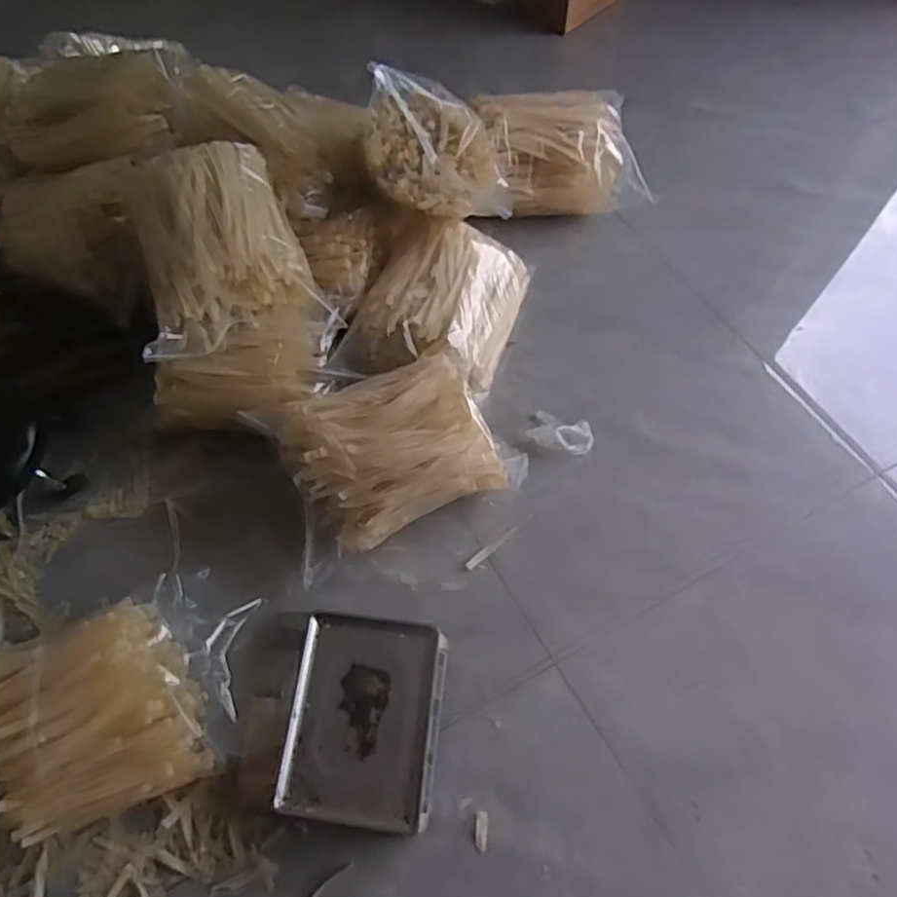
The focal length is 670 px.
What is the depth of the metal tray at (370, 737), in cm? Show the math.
Endpoints: (377, 618), (348, 826)
True size ≈ 37.7 cm
Size in the image = √((377 − 348)² + (826 − 618)²) = 210 px
Distance from the camera = focal length × true size ÷ size in the image = 670 × 37.7 ÷ 210 = 120.3 cm
